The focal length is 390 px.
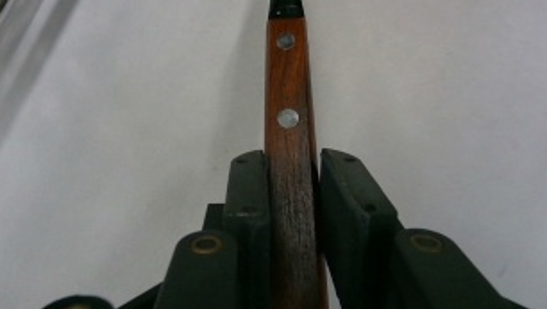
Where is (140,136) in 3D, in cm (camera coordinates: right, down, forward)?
(-4.9, -0.7, 14.0)

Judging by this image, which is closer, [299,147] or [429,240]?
[429,240]

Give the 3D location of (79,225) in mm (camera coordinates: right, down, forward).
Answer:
(-69, 25, 134)

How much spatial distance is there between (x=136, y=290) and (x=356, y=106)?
10.2 centimetres

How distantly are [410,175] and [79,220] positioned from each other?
119 mm

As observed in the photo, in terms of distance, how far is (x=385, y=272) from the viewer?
72mm

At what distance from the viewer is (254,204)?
0.243 ft

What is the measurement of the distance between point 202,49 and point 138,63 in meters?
0.03

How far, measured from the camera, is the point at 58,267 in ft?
0.43

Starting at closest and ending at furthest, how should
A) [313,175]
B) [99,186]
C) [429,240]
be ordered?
[429,240] → [313,175] → [99,186]

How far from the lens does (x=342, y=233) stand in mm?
79

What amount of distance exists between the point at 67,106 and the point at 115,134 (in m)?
0.02

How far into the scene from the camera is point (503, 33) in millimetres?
152

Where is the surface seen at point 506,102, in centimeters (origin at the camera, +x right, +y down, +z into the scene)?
(8.7, -1.9, 14.7)

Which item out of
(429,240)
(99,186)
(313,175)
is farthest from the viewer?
(99,186)

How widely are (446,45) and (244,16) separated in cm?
7.8

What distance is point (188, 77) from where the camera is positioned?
0.476 ft

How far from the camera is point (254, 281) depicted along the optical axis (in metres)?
0.07

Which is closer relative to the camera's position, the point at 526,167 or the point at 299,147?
the point at 299,147

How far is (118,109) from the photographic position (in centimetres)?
14.2

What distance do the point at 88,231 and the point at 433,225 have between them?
0.399ft

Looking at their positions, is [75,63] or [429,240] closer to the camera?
[429,240]

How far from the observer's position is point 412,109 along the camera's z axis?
14.6 centimetres
